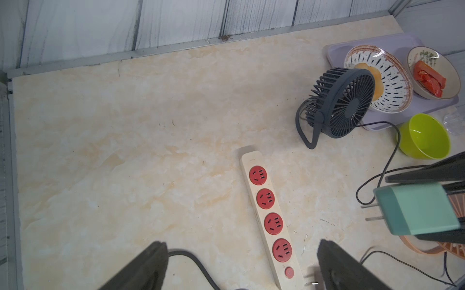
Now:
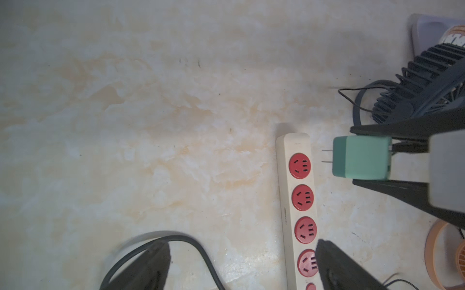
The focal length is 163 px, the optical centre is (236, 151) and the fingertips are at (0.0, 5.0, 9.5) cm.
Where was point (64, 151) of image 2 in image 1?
[87, 206]
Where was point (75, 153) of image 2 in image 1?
[94, 205]
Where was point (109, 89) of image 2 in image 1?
[113, 156]
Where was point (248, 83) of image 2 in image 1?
[210, 126]
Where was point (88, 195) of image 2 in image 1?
[105, 234]
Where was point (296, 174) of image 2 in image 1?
[256, 182]
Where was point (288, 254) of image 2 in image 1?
[266, 247]
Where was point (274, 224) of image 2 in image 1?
[251, 226]
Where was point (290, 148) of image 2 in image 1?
[248, 164]
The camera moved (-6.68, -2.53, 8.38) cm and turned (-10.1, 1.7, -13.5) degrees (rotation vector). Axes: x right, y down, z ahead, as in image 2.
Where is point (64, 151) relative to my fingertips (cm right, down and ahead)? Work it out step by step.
Match in image 1: (87, 206)
Lens distortion: small
Without the rotation = (87, 206) rotated by (10.1, -1.7, 13.5) degrees = (76, 141)
Parallax in x = 76 - 64 = 12 px
Pixels from centre = 76 - 236 = -160 px
Depth = (focal length × move right - pixels from centre × move ahead) / parallax = (163 × (-6.68) - (-160) × 8.38) / 12 = (-1088.84 - (-1340.8)) / 12 = 251.96 / 12 = 21.0 cm
Right of the camera = (x - centre x) × depth / focal length = (64 - 236) × 21.0 / 163 = -22.2 cm
Down from the camera = (y - centre y) × depth / focal length = (151 - 151) × 21.0 / 163 = 0.0 cm
Offset = (right, down, depth) - fingertips = (-22.2, 0.0, 21.0) - (0.0, 5.0, 9.5) = (-22.2, -5.0, 11.5) cm
Between the fingers? no
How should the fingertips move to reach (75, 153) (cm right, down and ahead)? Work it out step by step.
Match in image 1: (94, 205)
Lens distortion: small, but non-square pixels can throw off triangulation
Estimated depth ≈ 21.0 cm
Right of the camera = (x - centre x) × depth / focal length = (75 - 236) × 21.0 / 163 = -20.7 cm
Down from the camera = (y - centre y) × depth / focal length = (153 - 151) × 21.0 / 163 = 0.3 cm
Offset = (right, down, depth) - fingertips = (-20.7, 0.3, 21.0) - (0.0, 5.0, 9.5) = (-20.7, -4.7, 11.5) cm
Between the fingers? no
